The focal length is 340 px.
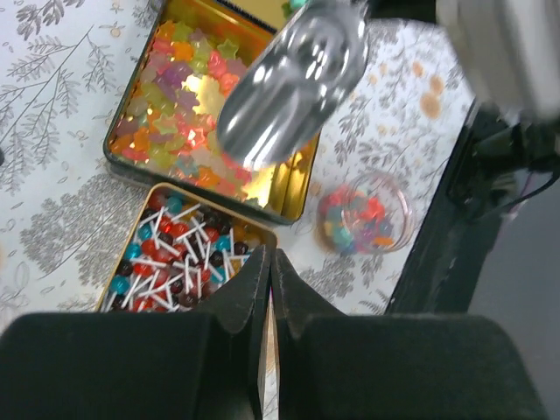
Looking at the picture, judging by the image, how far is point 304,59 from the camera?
0.710ft

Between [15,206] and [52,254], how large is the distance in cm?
4.6

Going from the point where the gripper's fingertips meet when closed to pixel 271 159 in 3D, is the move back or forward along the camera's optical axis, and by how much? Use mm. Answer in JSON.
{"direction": "forward", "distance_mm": 58}

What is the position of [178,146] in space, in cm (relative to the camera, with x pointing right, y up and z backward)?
(-8.5, 6.0, -30.8)

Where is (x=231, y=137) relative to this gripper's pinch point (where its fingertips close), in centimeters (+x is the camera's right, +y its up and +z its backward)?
(-2.2, 6.0, -4.3)

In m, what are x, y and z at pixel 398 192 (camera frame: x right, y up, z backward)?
(0.158, 0.027, -0.431)

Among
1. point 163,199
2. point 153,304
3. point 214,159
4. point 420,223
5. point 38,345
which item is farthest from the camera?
point 420,223

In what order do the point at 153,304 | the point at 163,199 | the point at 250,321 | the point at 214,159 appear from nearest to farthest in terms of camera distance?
the point at 250,321 < the point at 153,304 < the point at 163,199 < the point at 214,159

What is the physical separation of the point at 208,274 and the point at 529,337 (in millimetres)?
495

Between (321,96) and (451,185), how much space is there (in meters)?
0.33

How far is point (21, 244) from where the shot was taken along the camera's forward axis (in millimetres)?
260

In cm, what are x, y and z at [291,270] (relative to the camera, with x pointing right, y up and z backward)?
(0.6, -1.9, -11.3)

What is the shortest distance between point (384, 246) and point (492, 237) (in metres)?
0.26

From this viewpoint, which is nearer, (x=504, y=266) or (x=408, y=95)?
(x=408, y=95)

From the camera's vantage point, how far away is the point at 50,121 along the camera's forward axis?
11.06 inches

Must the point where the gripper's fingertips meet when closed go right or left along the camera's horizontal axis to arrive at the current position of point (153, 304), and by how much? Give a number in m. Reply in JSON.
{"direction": "left", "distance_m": 0.093}

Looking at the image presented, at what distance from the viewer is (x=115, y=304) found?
269 mm

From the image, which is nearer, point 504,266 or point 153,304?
point 153,304

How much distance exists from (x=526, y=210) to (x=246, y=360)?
0.64m

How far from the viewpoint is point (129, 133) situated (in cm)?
29.0

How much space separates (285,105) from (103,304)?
20.7cm

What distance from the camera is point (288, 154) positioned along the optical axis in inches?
8.43

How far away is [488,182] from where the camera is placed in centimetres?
50.7

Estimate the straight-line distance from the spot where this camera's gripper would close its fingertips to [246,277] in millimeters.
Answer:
45

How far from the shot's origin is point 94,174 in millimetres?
289

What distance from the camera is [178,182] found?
0.27 meters

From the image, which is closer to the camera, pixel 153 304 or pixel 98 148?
pixel 153 304
